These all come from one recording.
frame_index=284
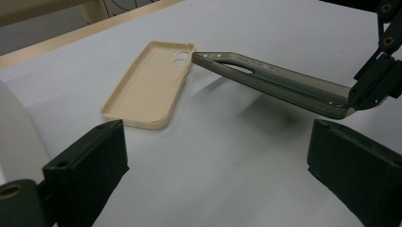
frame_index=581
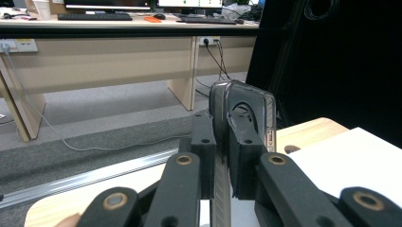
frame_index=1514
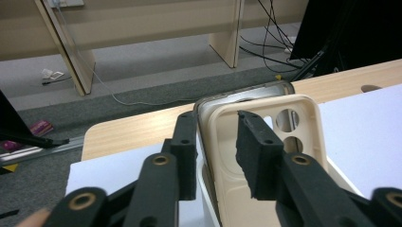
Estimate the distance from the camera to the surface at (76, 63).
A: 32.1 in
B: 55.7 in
B
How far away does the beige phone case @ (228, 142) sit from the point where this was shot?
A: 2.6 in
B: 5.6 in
B
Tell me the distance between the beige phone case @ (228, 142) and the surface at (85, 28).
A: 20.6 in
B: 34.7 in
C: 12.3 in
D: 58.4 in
D
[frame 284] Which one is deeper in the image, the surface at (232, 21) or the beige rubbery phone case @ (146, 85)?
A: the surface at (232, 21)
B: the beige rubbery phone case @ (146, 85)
A
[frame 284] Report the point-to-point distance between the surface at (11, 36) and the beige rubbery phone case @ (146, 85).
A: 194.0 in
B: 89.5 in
B
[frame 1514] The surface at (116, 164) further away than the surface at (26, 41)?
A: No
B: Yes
A
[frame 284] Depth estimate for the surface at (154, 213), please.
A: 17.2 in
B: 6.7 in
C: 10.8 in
B
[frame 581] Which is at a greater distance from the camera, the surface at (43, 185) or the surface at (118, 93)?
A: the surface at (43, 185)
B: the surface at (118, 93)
B
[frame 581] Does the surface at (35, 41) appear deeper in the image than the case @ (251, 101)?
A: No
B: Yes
B
